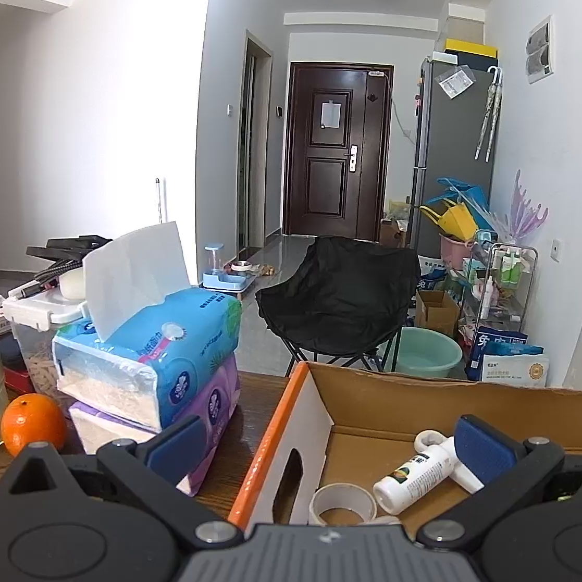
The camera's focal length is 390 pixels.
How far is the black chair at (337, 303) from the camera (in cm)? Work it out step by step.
Actual size ≈ 55.2 cm
Edge pixels: (257, 307), (413, 301)
Apparent size = √((413 - 257)² + (307 - 301)²) = 156 px
Depth = focal length · actual size / apparent size = 390 · 55.2 / 156 = 138.0 cm
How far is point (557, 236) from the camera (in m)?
1.441
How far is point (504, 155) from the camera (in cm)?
216.7
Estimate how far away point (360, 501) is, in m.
0.246
